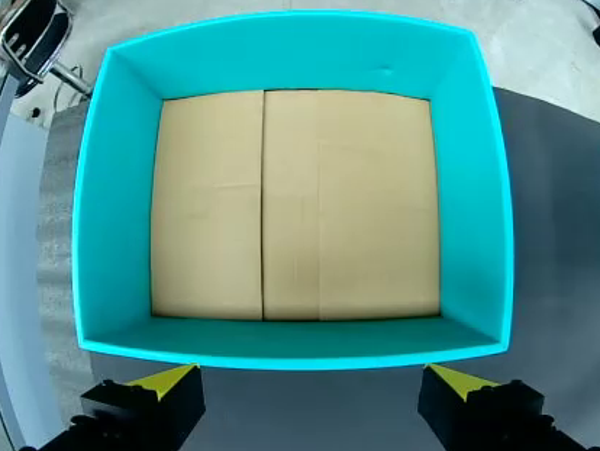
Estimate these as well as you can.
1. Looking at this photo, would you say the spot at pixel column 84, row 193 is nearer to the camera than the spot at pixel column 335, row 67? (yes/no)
Yes.
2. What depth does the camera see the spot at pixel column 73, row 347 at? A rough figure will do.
14in.
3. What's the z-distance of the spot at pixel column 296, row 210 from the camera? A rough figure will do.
14in.
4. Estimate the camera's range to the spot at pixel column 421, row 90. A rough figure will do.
13in.
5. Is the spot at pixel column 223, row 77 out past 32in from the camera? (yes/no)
No.
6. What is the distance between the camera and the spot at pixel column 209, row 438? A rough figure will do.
13in.
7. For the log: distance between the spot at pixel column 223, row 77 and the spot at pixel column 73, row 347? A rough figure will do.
17in.
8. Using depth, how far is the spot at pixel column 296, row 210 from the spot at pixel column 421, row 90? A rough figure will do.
9in.
